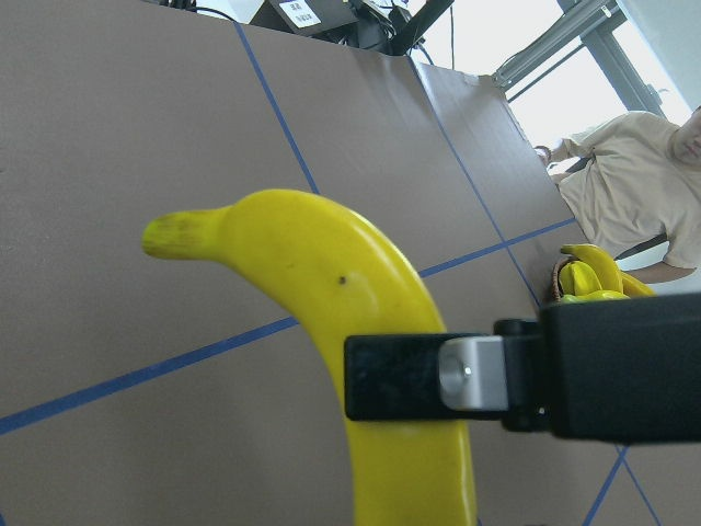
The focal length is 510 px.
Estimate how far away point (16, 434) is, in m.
0.324
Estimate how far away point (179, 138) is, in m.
0.518
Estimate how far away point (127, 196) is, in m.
0.451
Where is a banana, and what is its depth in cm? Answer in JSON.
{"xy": [593, 254], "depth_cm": 91.4}
